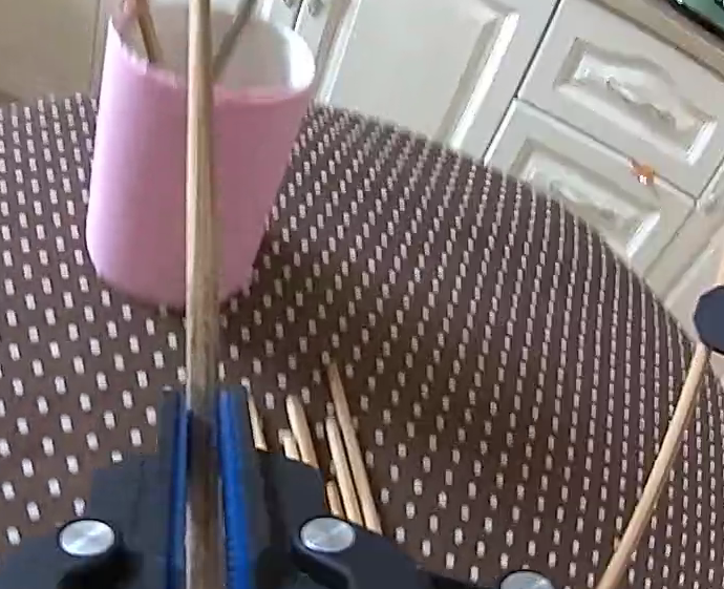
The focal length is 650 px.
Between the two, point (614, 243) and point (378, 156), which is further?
point (614, 243)

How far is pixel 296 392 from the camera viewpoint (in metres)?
0.264

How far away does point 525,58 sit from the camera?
1.019m

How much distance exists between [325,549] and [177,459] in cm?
3.1

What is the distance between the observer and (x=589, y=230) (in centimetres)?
45.4

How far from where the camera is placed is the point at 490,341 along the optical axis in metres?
0.332

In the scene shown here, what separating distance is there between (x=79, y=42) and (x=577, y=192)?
40.85 inches

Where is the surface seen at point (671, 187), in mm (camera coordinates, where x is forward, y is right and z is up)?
(1100, 587, 181)

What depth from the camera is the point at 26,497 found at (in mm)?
189

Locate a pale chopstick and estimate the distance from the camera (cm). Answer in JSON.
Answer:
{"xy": [690, 392], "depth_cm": 20.1}

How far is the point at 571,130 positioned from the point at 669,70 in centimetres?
21.4

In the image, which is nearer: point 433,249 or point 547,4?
point 433,249

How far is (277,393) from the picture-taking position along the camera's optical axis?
0.261 m

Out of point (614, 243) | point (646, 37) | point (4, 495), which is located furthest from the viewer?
point (614, 243)

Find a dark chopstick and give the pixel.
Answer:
(201, 175)

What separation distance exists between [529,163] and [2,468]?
42.50 inches

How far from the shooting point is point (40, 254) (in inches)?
10.26

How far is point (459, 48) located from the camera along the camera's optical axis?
1036 millimetres

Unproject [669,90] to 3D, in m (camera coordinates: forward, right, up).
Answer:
(0.989, 0.549, 0.326)
